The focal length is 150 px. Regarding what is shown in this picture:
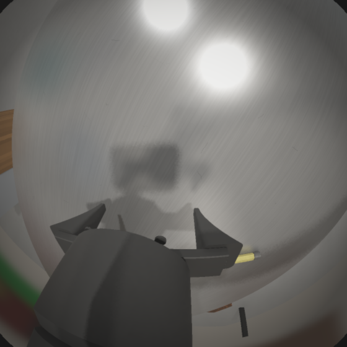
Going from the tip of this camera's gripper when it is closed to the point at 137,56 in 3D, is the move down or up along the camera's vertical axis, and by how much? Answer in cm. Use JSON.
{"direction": "up", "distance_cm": 11.7}

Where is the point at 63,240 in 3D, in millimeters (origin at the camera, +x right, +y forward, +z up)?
(-63, 62, -39)

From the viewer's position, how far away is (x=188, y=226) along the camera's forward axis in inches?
5.52

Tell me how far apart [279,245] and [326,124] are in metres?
0.162

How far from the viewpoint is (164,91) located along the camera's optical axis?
94 millimetres

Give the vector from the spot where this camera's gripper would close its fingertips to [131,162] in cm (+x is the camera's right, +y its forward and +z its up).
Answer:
(-1.4, 0.6, 3.8)

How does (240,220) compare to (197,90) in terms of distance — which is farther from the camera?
(240,220)

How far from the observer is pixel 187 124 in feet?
0.337

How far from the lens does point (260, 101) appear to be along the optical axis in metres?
0.089

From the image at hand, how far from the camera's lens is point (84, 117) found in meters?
0.105

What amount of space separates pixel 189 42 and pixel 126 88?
6.0 centimetres

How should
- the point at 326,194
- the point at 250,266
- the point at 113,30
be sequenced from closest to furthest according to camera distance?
1. the point at 113,30
2. the point at 326,194
3. the point at 250,266

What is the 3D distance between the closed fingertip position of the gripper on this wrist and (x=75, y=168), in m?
0.087

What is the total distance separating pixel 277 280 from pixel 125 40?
2.527 m

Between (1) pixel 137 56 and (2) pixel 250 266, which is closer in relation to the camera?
(1) pixel 137 56

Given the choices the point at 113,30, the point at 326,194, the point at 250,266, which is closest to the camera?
the point at 113,30

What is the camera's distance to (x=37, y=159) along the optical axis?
0.415ft

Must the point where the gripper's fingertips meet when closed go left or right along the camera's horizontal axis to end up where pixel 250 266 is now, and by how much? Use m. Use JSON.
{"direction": "right", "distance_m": 0.138}

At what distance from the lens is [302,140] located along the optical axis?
95 millimetres

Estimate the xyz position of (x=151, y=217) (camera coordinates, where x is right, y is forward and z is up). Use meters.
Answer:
(-0.022, 0.140, -0.043)

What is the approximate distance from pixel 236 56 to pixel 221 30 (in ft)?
0.083

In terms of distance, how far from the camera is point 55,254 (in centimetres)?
22.4

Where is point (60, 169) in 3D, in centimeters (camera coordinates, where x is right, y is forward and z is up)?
(-12.5, 12.9, 0.4)

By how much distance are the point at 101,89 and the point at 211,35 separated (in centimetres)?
9.6

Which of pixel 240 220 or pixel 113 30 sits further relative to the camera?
pixel 240 220

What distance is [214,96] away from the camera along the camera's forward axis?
9.3cm

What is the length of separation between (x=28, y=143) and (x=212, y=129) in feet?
0.705
